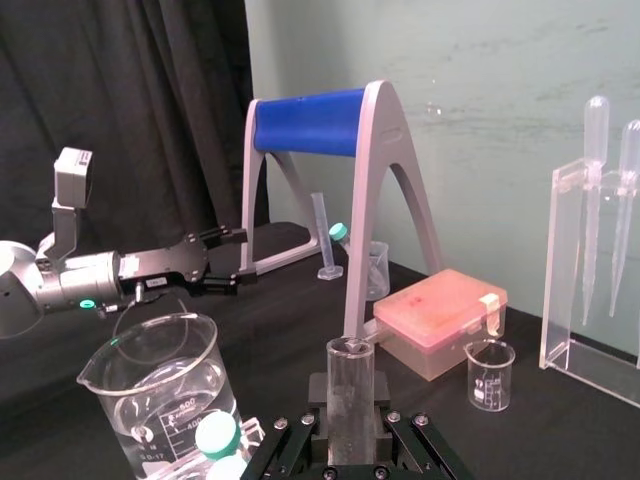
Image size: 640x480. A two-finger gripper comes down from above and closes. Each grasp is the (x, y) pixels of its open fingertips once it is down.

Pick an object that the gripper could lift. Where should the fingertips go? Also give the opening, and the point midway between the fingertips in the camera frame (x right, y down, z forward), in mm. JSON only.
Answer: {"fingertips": [[452, 375], [527, 384]], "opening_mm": 61, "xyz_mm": [145, 118, 345]}

